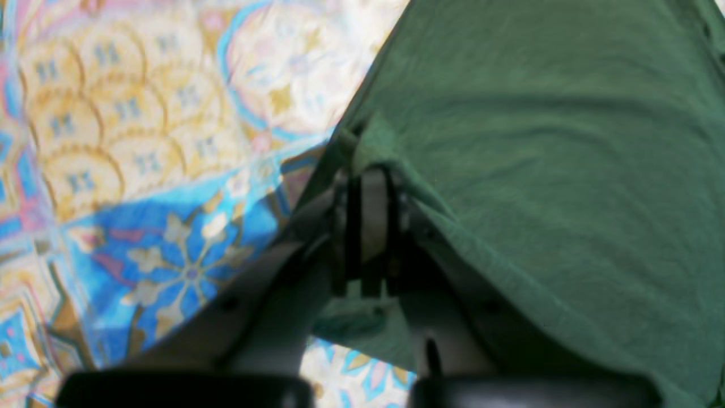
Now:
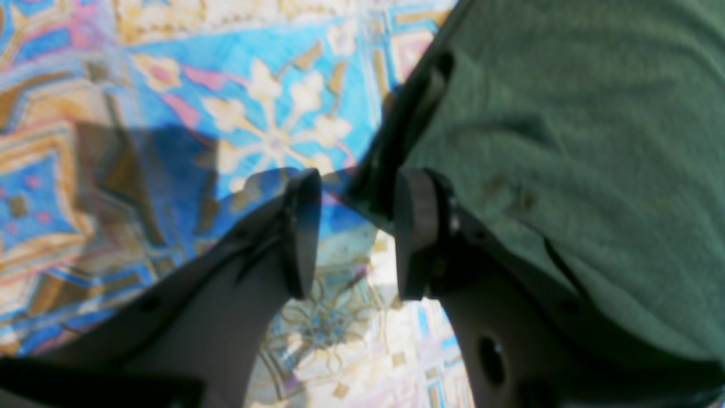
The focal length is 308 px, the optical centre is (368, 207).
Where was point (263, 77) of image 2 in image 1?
[175, 224]
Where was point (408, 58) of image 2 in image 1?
[296, 188]
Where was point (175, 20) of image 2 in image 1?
[100, 197]
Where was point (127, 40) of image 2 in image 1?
[63, 219]
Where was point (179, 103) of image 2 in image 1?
[106, 258]
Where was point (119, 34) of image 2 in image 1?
[57, 216]
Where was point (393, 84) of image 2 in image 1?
[286, 210]
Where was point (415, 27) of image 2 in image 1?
[297, 165]
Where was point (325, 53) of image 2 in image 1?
[225, 197]
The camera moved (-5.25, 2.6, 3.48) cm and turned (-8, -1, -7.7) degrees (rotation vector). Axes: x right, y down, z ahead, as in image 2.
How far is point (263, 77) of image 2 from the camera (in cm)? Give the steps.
Same point in image 1: (175, 224)
Lens distortion: small
With the camera's turn undone = (175, 224) rotated by (8, 1, 7.7) degrees = (183, 155)
Parallax in x = 183 - 263 = -80 px
Pixels from centre = 183 - 368 = -185 px
Depth = (focal length × move right - pixels from centre × move ahead) / parallax = (308 × (-5.25) - (-185) × 3.48) / (-80) = (-1617 - (-643.8)) / (-80) = -973.2 / (-80) = 12.2 cm
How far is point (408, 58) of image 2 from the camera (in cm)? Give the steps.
Same point in image 1: (296, 188)
Lens distortion: small
With the camera's turn undone = (296, 188) rotated by (8, 1, 7.7) degrees = (306, 135)
Parallax in x = 306 - 408 = -102 px
Pixels from centre = 306 - 368 = -62 px
Depth = (focal length × move right - pixels from centre × move ahead) / parallax = (308 × (-5.25) - (-62) × 3.48) / (-102) = (-1617 - (-215.76)) / (-102) = -1401.24 / (-102) = 13.7 cm
